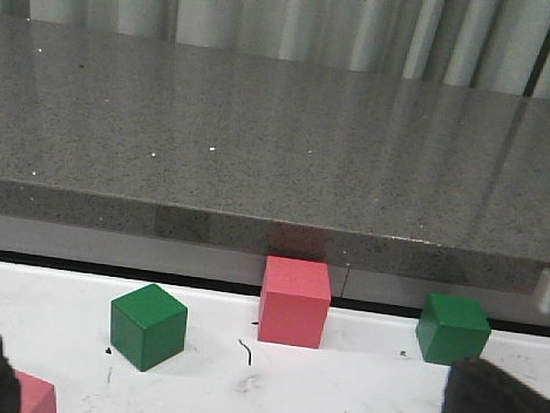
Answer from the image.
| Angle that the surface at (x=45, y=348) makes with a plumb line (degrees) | 90 |
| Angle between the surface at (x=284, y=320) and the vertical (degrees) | 2 |
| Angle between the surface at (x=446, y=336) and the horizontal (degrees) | 90 |
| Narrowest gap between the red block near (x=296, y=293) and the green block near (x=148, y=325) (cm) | 7.0 |
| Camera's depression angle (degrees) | 27 |
